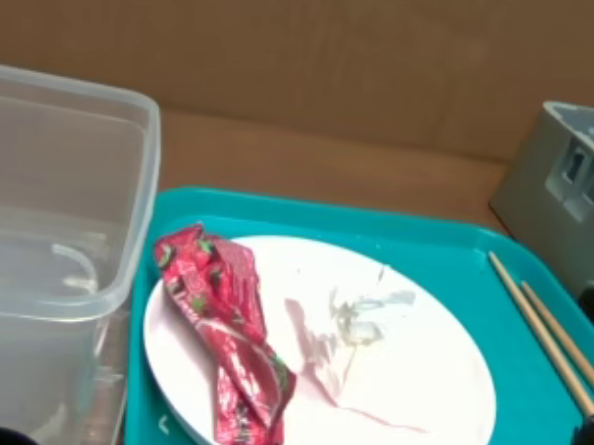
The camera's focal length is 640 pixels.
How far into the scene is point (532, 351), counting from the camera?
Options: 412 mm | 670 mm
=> 412 mm
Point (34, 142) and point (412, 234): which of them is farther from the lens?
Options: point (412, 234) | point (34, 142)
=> point (412, 234)
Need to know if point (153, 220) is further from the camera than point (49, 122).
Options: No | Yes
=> Yes
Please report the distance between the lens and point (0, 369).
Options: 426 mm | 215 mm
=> 215 mm
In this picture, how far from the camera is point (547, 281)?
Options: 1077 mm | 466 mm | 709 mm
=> 466 mm
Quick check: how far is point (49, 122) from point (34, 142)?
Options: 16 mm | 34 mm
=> 16 mm
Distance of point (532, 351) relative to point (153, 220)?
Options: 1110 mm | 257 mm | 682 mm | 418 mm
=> 257 mm
